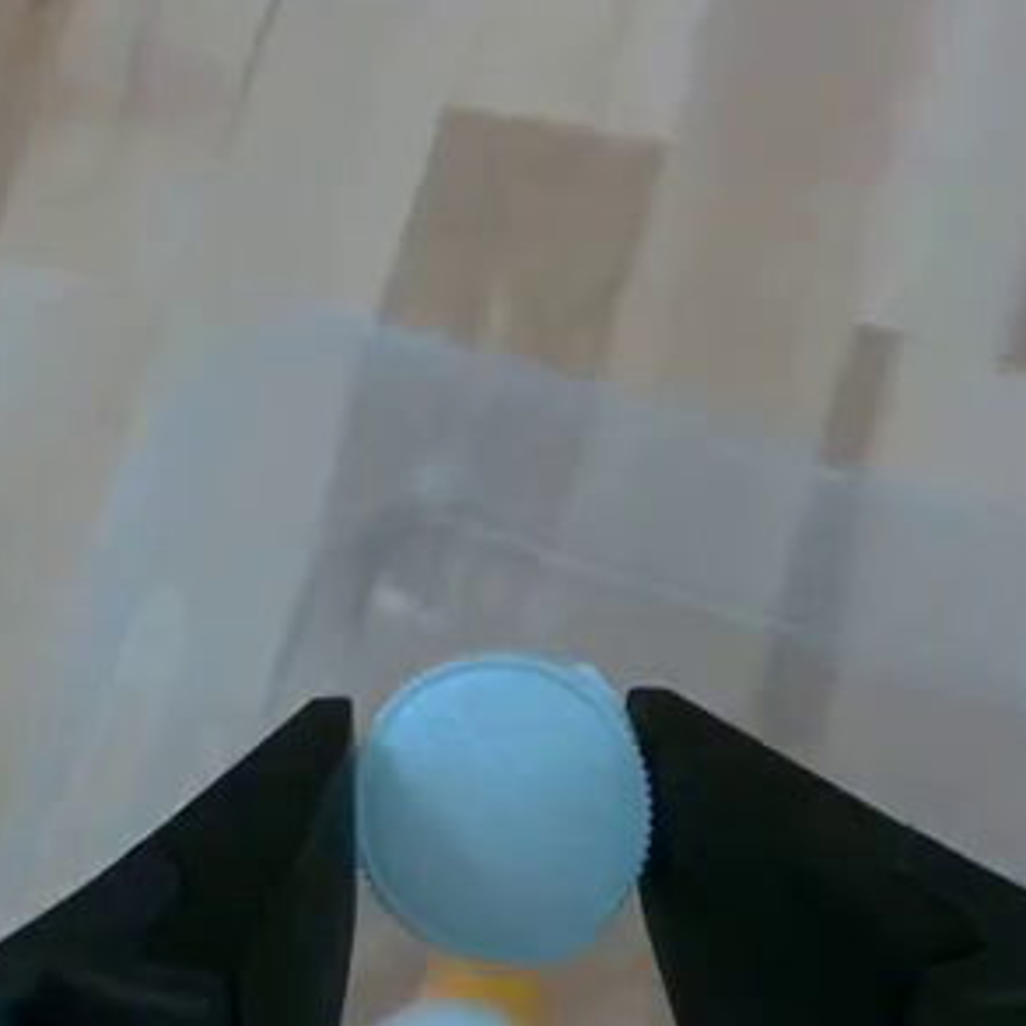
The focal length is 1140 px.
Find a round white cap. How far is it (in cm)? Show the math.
Position in the image: (498, 765)
Endpoints: (504, 656), (504, 961)
Span in the image = 961 − 656 = 305 px
True span ≈ 2.5 cm
Distance from the camera = focal length × true span / span in the image = 1140 × 2.5 / 305 = 9.3 cm
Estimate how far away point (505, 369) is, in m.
0.229
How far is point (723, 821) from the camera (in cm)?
8.0
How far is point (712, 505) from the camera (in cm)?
22.0
